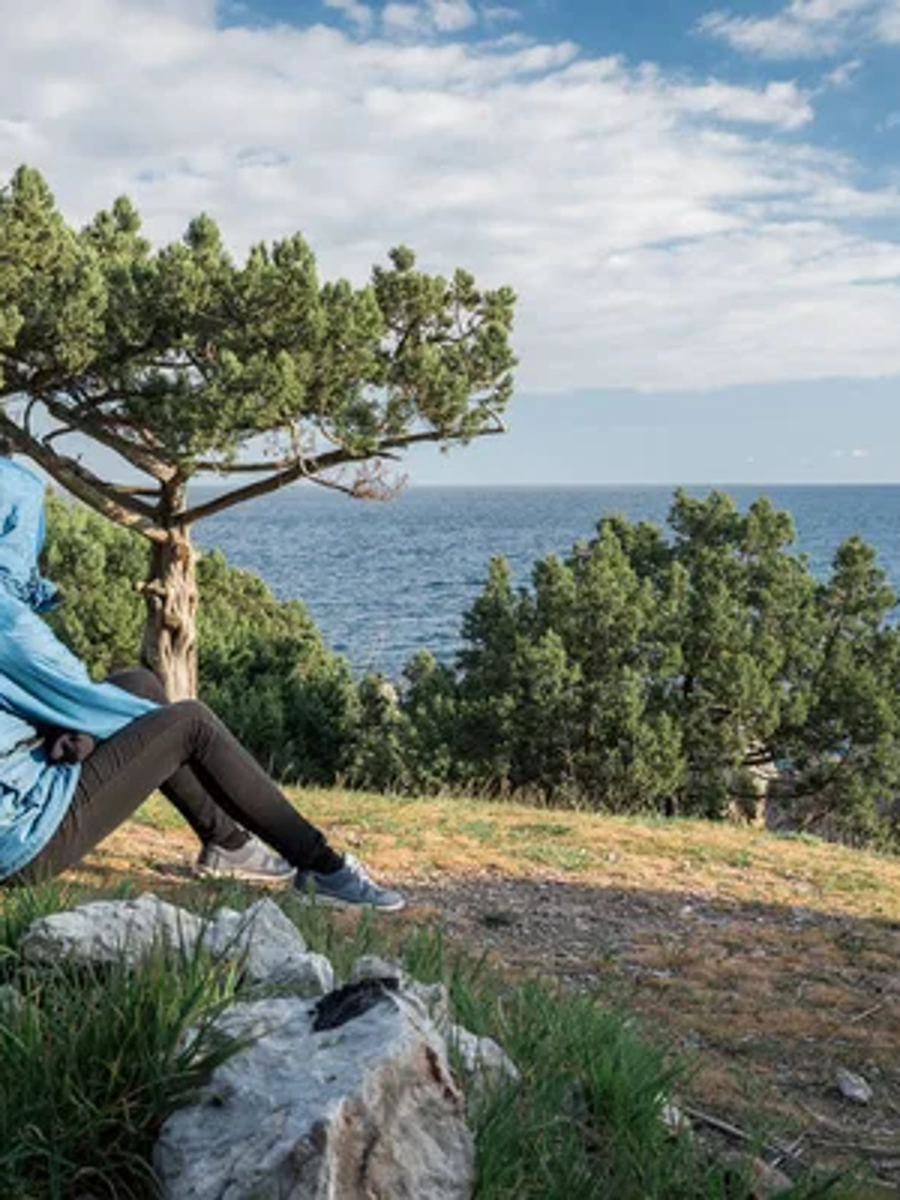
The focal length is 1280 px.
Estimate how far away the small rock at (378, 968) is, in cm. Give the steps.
Edges: (350, 972), (405, 974)
True size ≈ 11.7 cm
Apparent size = √((405 − 350)² + (974 − 972)²) = 55 px
Distance from the camera = focal length × true size / apparent size = 1280 × 11.7 / 55 = 272.3 cm
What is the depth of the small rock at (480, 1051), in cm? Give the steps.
Edges: (450, 1045), (519, 1074)
True size ≈ 15.5 cm
Apparent size = √((519 − 450)² + (1074 − 1045)²) = 75 px
Distance from the camera = focal length × true size / apparent size = 1280 × 15.5 / 75 = 264.5 cm
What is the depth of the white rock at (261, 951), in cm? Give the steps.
Edges: (221, 908), (318, 991)
True size ≈ 29.3 cm
Apparent size = √((318 − 221)² + (991 − 908)²) = 128 px
Distance from the camera = focal length × true size / apparent size = 1280 × 29.3 / 128 = 293.0 cm
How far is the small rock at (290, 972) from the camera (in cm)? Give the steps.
Edges: (249, 989), (334, 969)
True size ≈ 19.2 cm
Apparent size = √((334 − 249)² + (989 − 969)²) = 87 px
Distance from the camera = focal length × true size / apparent size = 1280 × 19.2 / 87 = 282.5 cm
